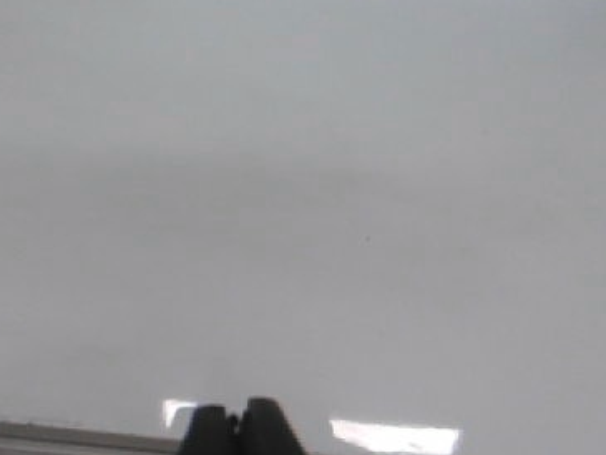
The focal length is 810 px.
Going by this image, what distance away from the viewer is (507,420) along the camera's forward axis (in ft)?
0.61

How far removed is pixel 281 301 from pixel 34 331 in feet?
0.18

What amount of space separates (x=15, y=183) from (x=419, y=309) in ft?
0.31

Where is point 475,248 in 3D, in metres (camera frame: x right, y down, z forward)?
(0.039, 0.005, 0.187)

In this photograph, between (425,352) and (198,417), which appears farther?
(425,352)

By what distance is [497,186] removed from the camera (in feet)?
0.62

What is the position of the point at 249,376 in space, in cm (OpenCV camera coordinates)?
(-1.2, 3.4, 18.2)

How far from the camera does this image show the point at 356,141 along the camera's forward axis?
0.19 m

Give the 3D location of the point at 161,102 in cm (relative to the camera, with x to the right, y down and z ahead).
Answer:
(-3.2, -2.9, 18.4)

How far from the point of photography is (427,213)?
0.613 ft

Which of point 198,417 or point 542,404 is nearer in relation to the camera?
point 198,417

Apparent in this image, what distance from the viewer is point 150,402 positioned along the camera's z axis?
0.18 meters

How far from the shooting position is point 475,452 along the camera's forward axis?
18.4cm

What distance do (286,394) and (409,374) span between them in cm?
2.8

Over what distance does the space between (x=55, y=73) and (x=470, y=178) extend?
0.318 ft

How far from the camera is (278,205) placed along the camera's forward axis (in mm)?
185

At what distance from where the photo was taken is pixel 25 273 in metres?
0.18

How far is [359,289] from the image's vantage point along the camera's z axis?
0.18 metres

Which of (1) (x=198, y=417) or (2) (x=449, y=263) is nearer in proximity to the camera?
(1) (x=198, y=417)

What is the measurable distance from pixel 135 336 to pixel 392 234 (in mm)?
63
